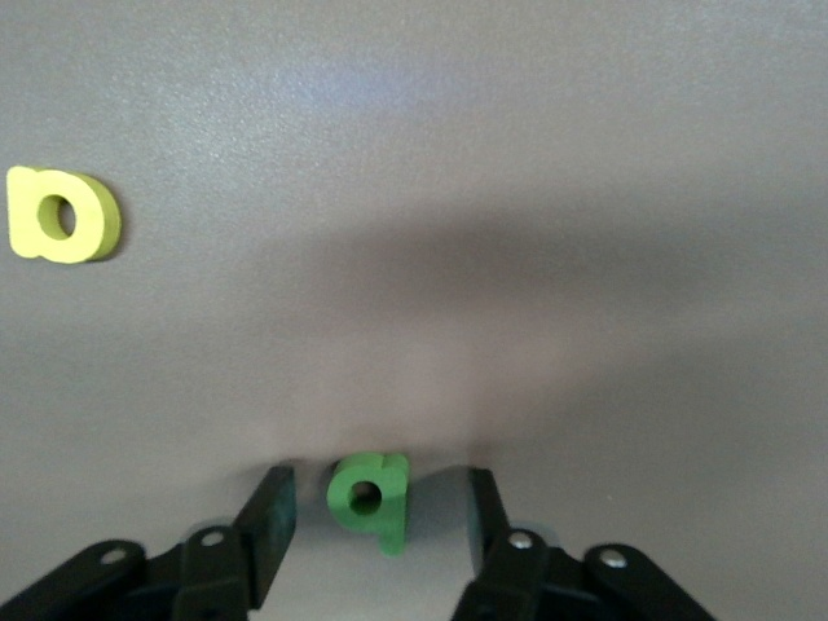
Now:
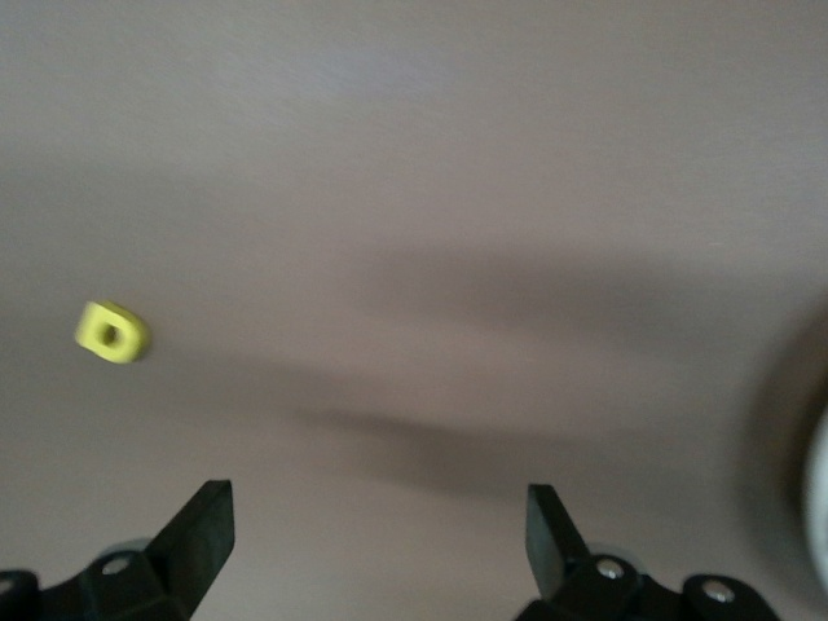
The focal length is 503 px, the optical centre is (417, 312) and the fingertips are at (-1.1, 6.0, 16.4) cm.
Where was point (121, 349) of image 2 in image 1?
[80, 240]
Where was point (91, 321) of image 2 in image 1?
[26, 197]
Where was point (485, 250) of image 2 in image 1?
out of view
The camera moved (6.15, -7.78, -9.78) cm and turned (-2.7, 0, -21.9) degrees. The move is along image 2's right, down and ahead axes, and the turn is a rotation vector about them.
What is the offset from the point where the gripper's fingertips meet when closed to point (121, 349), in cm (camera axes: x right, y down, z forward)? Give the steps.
Match in image 1: (80, 240)
Lens distortion: small
With the camera's turn undone = (80, 240) rotated by (2.7, 0, 21.9) degrees = (132, 94)
Parallax in y = 94 - 349 = -255 px
Pixels from centre = 94 - 312 = -218 px
Depth = (focal length * move down - pixels from centre * move ahead) / parallax = (503 * (-7.78) - (-218) * (-9.78)) / (-255) = (-3913.34 - 2132.04) / (-255) = -6045.38 / (-255) = 23.7 cm
Right of the camera ~ -14.1 cm
Down from the camera ~ 1.8 cm
From the fingertips = (right, down, depth) - fingertips = (-14.1, 1.8, 23.7) - (-1.1, 6.0, 16.4) = (-13.0, -4.2, 7.3) cm
If I closed now, would that point be between the fingertips? no
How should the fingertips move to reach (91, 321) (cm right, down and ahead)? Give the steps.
Match in image 1: (26, 197)
Lens distortion: small
With the camera's turn undone = (26, 197) rotated by (2.7, 0, 21.9) degrees = (96, 31)
Parallax in y = 31 - 321 = -290 px
Pixels from centre = 31 - 312 = -281 px
Depth = (focal length * move down - pixels from centre * move ahead) / parallax = (503 * (-7.78) - (-281) * (-9.78)) / (-290) = (-3913.34 - 2748.18) / (-290) = -6661.52 / (-290) = 23.0 cm
Right of the camera ~ -15.1 cm
Down from the camera ~ 0.4 cm
From the fingertips = (right, down, depth) - fingertips = (-15.1, 0.4, 23.0) - (-1.1, 6.0, 16.4) = (-14.0, -5.6, 6.6) cm
If I closed now, would that point be between the fingertips? no
